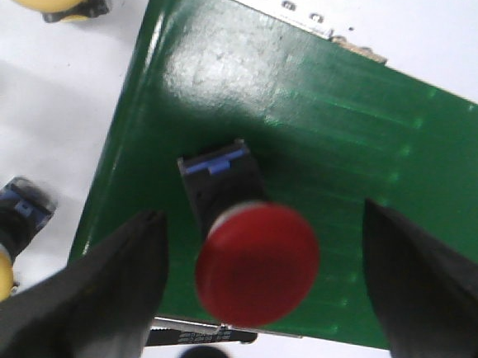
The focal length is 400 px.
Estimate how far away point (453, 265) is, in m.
0.083
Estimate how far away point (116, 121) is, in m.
0.177
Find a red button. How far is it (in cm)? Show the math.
Position in the image: (257, 264)
Endpoints: (206, 307), (309, 225)
Span in pixels = sqrt((309 - 206)^2 + (307 - 225)^2) = 132 px
Physical span: about 4.2 cm
Distance from the camera = focal length * physical span / span in pixels = 400 * 4.2 / 132 = 12.7 cm
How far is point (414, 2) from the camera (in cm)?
26.5
